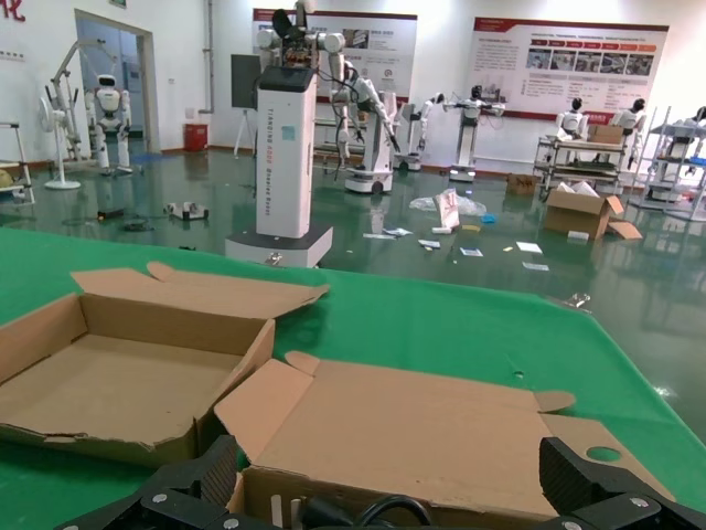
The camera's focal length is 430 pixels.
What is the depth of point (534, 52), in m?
6.16
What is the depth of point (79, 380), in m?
0.44
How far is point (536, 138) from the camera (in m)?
6.45
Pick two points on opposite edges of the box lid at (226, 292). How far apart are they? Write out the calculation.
Physical span ≈ 31.0 cm
Opposite edges: (74, 272), (308, 304)
Span in pixels = √((308 − 74)² + (304 − 272)²) = 236 px
